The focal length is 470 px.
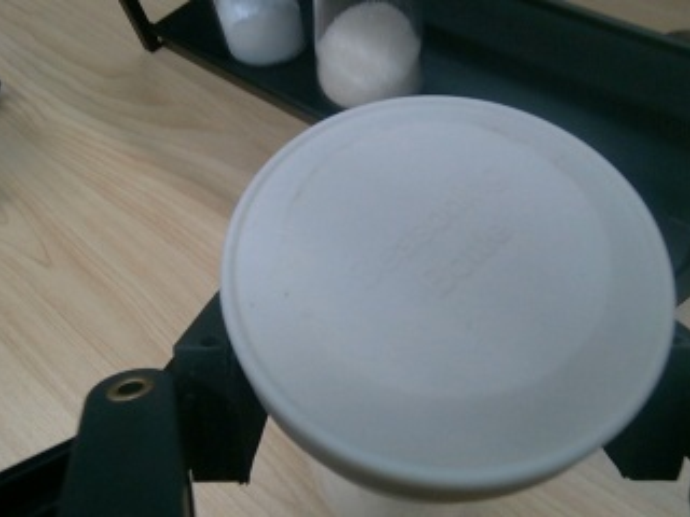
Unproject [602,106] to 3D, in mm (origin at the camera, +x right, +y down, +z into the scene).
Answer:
(165, -97, 290)

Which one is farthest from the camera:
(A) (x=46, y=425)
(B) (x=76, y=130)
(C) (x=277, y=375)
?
(B) (x=76, y=130)

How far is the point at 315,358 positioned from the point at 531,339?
0.098ft

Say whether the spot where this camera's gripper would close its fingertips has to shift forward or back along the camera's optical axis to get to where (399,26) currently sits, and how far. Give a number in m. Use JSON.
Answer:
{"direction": "forward", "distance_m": 0.141}

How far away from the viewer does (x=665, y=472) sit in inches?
2.92

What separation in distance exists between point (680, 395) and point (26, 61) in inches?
18.25

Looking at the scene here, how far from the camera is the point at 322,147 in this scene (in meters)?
0.084

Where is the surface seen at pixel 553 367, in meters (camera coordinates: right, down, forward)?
(0.028, 0.015, 0.062)

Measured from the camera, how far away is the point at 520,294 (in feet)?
0.222

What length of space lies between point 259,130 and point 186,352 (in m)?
0.269

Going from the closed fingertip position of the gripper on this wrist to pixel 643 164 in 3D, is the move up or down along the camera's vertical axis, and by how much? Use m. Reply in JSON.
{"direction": "up", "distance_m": 0.061}

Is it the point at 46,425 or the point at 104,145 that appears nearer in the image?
the point at 46,425

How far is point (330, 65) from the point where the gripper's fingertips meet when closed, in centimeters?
19.7

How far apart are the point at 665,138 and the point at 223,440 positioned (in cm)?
30.6

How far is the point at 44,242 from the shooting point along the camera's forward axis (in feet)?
0.938

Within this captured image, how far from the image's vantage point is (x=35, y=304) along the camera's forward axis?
264 mm

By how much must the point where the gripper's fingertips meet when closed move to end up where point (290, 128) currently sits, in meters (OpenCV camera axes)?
(-0.052, -0.095, 0.207)

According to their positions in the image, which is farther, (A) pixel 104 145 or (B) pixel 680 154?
(A) pixel 104 145

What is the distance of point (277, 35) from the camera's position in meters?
0.314

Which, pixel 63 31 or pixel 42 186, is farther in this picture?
pixel 63 31

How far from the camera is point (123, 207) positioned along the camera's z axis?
0.295m

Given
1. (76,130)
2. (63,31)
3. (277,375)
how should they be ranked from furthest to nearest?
(63,31), (76,130), (277,375)

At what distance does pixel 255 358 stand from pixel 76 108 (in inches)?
13.94

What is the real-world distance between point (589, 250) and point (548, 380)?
0.075 ft

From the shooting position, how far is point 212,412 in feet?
0.245

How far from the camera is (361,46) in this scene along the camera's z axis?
0.834ft

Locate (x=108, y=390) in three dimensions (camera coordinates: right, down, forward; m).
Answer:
(-0.033, 0.019, 0.068)
